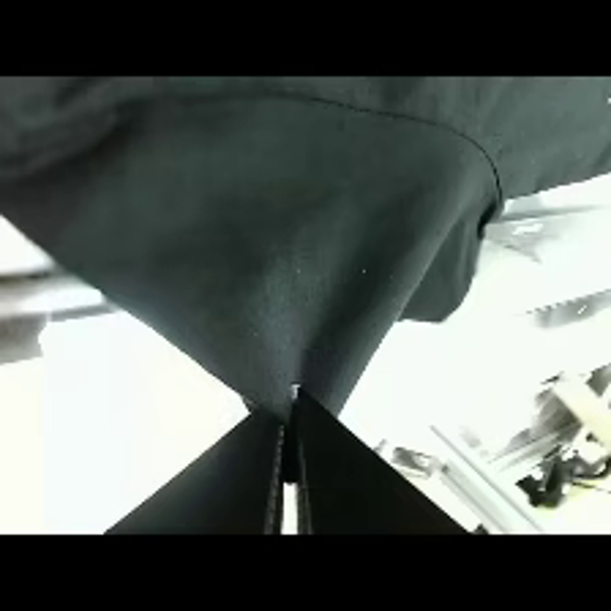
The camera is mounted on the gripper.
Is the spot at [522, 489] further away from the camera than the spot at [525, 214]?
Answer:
yes
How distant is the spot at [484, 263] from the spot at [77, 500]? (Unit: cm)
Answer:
25.2cm
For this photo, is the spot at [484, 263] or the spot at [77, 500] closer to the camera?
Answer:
the spot at [77, 500]
